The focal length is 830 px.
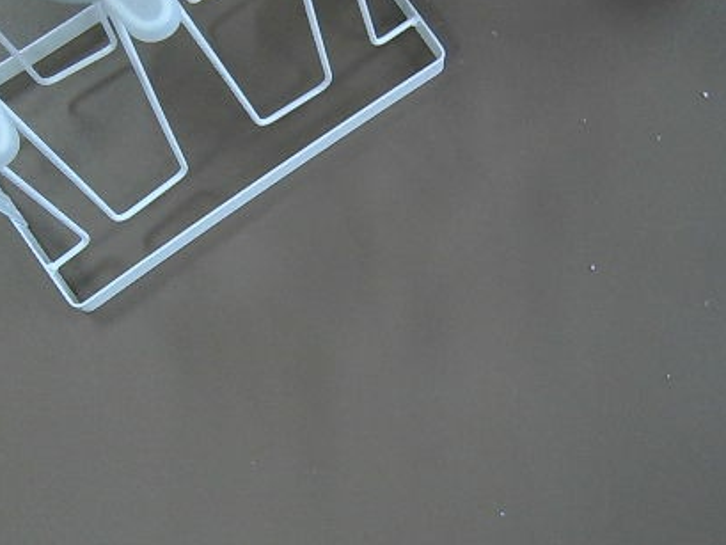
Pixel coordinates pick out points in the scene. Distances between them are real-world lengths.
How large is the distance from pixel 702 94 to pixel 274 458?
28.9 cm

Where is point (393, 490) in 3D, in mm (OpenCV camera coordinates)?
(15, 107, 397)

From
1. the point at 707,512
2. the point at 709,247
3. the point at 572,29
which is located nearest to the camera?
the point at 707,512

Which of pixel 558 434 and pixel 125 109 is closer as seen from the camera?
pixel 558 434

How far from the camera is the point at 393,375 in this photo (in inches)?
16.11

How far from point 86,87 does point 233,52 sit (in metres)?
0.079

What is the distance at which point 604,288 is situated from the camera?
0.414 metres

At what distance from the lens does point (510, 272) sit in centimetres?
41.8

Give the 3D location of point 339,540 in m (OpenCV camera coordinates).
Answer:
(-0.011, 0.130, 0.393)

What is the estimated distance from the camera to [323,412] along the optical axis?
0.406 m

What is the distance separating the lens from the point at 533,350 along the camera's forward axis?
40.9 cm

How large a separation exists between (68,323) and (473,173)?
0.219m

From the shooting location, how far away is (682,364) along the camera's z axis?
405 mm

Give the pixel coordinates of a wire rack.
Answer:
[160, 135]

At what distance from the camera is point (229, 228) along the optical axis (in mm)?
428

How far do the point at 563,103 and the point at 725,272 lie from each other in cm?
12.0

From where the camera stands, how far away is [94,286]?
424 mm

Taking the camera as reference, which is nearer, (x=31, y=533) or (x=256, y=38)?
(x=31, y=533)
